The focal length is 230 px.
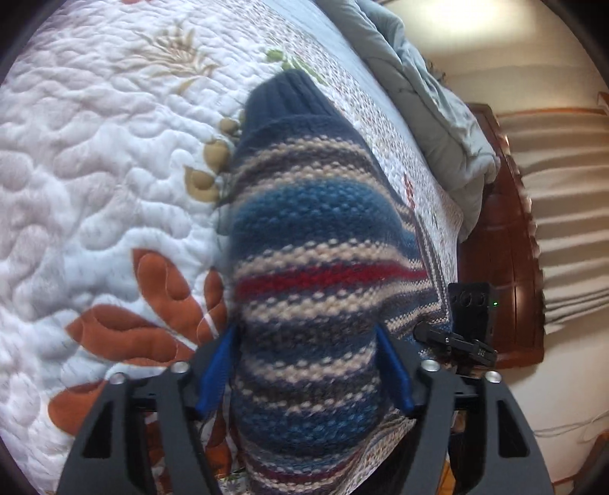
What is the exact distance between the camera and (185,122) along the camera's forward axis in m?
0.112

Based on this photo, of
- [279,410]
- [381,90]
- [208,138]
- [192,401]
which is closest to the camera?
[192,401]

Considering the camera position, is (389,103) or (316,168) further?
(389,103)

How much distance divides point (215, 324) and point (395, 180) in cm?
43.8

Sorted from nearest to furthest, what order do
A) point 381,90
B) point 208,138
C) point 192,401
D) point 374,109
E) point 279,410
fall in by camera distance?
point 192,401 < point 279,410 < point 208,138 < point 374,109 < point 381,90

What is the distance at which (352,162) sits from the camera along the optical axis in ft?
0.316

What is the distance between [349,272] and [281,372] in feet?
0.152

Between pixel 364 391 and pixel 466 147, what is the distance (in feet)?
3.366

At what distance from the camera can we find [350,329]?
0.281 feet

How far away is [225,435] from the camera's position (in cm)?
10.3

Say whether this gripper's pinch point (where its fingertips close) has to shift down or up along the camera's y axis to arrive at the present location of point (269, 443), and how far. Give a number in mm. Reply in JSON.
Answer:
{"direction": "down", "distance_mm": 45}

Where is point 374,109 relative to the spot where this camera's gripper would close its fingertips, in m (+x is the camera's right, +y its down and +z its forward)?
(0.166, -0.387, 0.322)

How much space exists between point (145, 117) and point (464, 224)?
1.263 metres

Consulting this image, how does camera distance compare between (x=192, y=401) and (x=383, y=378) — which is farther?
(x=383, y=378)

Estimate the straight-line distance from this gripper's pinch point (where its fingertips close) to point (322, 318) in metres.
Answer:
0.050

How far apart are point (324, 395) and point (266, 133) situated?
11.6 centimetres

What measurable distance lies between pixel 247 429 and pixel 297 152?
0.126 metres

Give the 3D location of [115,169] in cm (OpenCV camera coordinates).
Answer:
(-9.0, -4.3, 7.8)

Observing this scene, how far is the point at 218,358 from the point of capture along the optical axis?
0.082 m

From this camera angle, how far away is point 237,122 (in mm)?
145

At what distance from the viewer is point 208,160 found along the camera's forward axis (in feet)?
0.405

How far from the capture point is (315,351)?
8.2 centimetres

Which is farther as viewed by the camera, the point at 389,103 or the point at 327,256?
the point at 389,103

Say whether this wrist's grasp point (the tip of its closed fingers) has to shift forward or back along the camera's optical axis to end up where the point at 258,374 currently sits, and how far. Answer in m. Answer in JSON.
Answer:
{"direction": "back", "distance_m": 0.044}

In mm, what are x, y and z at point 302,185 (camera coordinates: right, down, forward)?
(-1, -29, 90)

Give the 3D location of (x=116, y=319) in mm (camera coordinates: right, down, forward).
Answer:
(-82, 26, 75)

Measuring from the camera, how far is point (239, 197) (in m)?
0.102
